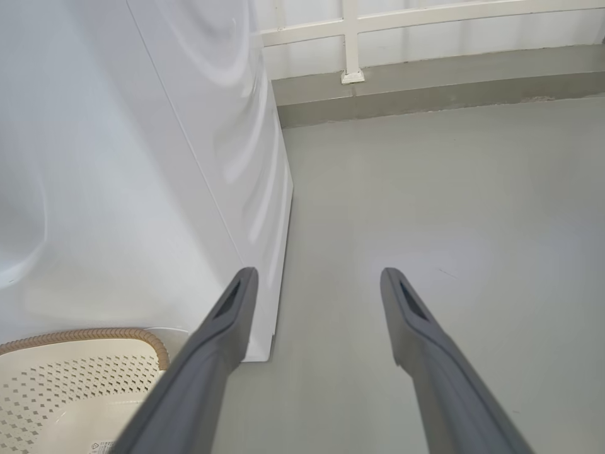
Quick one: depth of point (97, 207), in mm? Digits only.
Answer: 238
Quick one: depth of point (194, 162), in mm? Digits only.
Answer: 263
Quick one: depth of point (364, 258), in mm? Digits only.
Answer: 574
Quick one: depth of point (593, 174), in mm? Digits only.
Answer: 639
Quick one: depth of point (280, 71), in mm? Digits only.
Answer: 1142
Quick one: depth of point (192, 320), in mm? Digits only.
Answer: 348
